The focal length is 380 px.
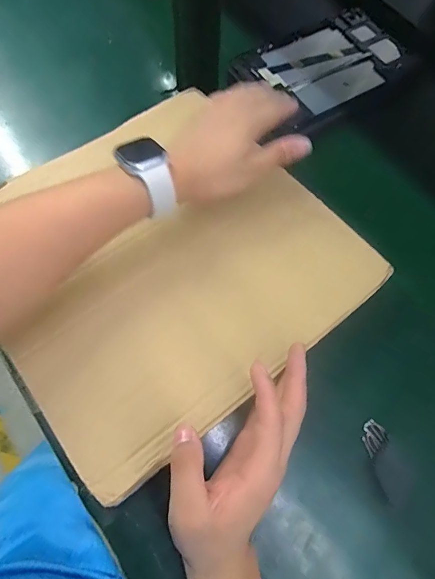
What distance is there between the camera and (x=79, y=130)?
492 millimetres

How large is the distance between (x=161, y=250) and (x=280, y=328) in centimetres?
14.5

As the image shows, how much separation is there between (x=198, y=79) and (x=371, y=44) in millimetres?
279

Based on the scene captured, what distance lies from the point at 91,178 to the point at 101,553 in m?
0.36

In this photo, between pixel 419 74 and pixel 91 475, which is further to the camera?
pixel 419 74

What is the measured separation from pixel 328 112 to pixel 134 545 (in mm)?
531

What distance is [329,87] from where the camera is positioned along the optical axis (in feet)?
1.70

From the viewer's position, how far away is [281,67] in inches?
20.95

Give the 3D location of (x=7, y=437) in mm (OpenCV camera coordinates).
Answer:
(-572, 405, 1028)

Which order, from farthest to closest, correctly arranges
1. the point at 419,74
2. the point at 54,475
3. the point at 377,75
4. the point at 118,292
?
the point at 419,74, the point at 377,75, the point at 54,475, the point at 118,292

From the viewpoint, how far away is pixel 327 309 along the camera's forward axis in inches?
14.25

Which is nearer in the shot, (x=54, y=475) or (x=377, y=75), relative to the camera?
(x=54, y=475)

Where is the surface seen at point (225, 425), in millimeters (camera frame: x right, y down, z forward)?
(8, 129, 360)

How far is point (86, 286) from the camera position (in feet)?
1.22

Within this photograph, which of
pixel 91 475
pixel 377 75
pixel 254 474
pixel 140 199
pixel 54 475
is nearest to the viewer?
pixel 254 474

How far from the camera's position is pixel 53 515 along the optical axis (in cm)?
40.5

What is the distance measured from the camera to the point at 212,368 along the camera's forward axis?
34.5 cm

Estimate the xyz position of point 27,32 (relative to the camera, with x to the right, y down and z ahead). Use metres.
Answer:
(-0.274, -0.371, 0.548)

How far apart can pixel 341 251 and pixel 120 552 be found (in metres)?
0.35

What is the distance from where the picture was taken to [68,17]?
566 millimetres

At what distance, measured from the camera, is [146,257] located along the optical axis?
391mm

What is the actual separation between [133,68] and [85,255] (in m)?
0.34

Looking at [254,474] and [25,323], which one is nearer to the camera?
[254,474]
